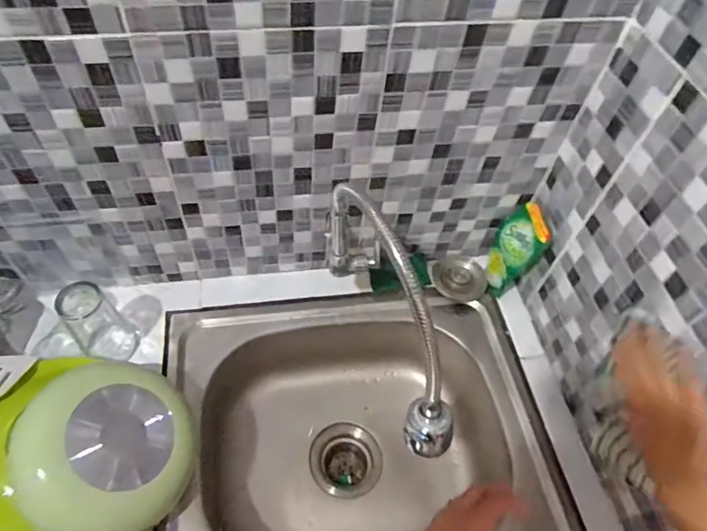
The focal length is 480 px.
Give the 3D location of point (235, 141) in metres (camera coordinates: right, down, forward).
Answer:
(-0.136, -0.141, 0.545)

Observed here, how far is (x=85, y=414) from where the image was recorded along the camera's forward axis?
0.498m

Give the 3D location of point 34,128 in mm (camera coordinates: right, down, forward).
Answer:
(-330, -142, 479)

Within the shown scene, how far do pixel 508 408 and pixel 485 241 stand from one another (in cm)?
26.5

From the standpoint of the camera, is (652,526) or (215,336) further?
(215,336)

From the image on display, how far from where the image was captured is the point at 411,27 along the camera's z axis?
0.478 meters

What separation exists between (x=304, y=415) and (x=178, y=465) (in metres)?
0.260

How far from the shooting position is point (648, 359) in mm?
499

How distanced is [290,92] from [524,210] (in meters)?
0.394

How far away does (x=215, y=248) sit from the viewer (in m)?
0.693

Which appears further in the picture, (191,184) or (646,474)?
(191,184)

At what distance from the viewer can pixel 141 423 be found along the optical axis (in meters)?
0.524

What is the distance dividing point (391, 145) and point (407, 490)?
0.519m

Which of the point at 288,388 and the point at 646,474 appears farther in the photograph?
the point at 288,388

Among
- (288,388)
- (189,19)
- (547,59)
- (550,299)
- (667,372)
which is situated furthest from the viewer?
(288,388)

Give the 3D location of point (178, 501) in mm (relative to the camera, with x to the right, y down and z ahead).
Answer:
(-206, 277, 555)

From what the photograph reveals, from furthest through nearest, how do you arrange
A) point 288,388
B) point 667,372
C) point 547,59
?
1. point 288,388
2. point 547,59
3. point 667,372

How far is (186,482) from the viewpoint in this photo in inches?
21.88

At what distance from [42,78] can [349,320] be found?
1.627ft

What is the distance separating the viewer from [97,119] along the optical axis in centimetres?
48.8

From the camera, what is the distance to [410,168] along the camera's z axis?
2.074 ft

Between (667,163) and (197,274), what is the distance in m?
0.607

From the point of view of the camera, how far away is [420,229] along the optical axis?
734mm
